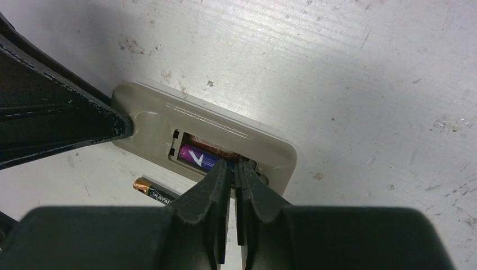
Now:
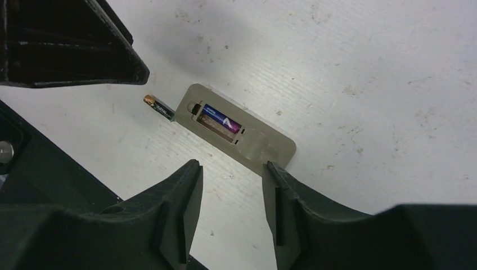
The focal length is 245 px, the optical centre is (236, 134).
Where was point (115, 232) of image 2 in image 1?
on the gripper
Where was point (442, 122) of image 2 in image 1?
out of view
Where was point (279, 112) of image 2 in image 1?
[317, 174]
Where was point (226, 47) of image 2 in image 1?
[211, 84]
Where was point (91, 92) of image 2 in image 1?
[56, 173]
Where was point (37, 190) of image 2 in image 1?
out of view
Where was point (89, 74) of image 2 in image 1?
moved
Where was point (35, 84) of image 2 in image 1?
moved
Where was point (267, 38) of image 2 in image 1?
[274, 56]
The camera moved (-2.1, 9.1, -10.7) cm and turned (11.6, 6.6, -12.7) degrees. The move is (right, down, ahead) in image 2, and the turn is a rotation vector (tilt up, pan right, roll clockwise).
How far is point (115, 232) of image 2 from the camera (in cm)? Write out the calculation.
Same point in image 1: it moves with the camera, so can't triangulate
Depth by eye ~ 4.7 cm
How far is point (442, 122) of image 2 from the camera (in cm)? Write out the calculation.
Same point in image 1: out of view, so can't triangulate
Depth by eye ~ 23.4 cm
